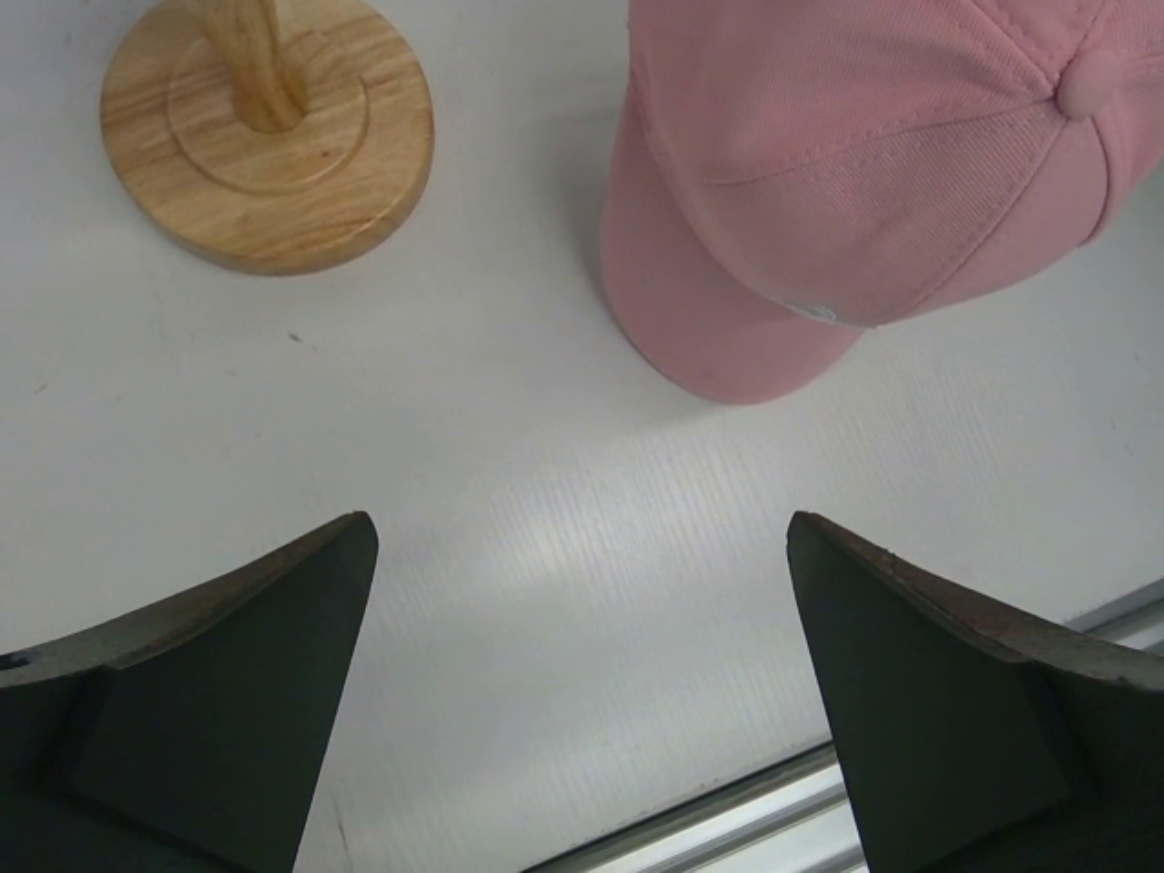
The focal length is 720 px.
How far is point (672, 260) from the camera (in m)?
0.302
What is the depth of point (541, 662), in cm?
33.8
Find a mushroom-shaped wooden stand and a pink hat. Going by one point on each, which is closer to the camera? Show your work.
Mushroom-shaped wooden stand: pixel (270, 139), depth ≈ 33.4 cm
Pink hat: pixel (855, 166), depth ≈ 19.1 cm
Compare the depths: 19.1 < 33.4
Closer to the camera: pink hat
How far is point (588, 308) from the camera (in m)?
0.371
